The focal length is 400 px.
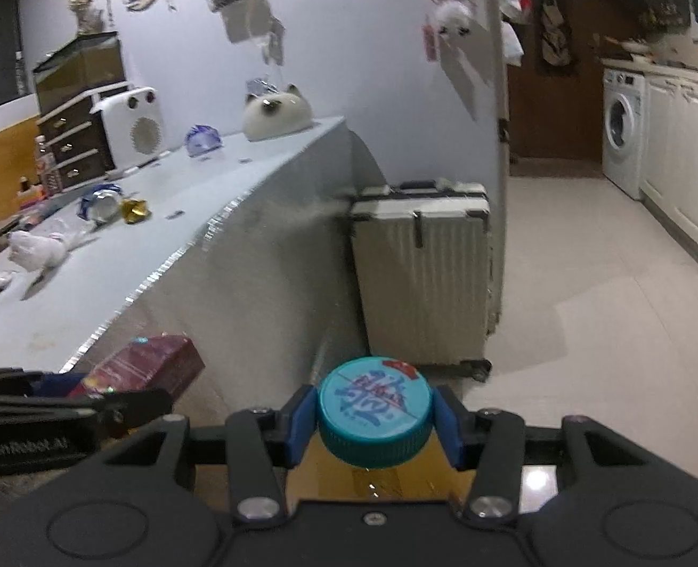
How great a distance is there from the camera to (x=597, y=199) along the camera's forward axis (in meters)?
2.107

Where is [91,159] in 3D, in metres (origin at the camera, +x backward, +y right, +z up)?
(-1.021, -0.823, 0.396)

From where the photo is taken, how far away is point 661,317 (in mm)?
1150

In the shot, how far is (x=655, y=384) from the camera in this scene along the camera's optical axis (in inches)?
36.37

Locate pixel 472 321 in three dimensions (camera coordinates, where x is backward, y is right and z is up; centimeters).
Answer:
(-102.0, 32.9, -10.0)

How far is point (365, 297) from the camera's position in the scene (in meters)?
1.061

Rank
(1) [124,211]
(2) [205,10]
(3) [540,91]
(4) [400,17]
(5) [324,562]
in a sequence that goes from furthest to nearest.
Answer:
(3) [540,91], (2) [205,10], (4) [400,17], (1) [124,211], (5) [324,562]

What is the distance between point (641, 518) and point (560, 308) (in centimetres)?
148.3

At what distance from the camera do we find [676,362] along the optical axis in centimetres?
96.2

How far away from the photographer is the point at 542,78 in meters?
2.442

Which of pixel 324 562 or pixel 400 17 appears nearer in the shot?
pixel 324 562

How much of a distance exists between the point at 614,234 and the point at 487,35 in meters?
1.416

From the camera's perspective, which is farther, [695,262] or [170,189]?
[695,262]

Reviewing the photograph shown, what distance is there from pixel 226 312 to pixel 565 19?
123.56 inches

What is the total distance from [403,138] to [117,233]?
784mm

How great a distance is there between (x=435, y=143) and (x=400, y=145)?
0.096 meters

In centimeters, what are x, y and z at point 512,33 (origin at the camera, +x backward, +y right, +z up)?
(-202.8, 101.7, 162.7)

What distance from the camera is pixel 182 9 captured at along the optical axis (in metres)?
0.932

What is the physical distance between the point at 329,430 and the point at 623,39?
3.440 m

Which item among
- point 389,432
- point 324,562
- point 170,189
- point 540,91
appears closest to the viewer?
point 324,562

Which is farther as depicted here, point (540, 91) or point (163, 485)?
point (540, 91)

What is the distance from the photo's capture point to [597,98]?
93.70 inches

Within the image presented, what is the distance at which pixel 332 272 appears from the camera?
2.873 ft
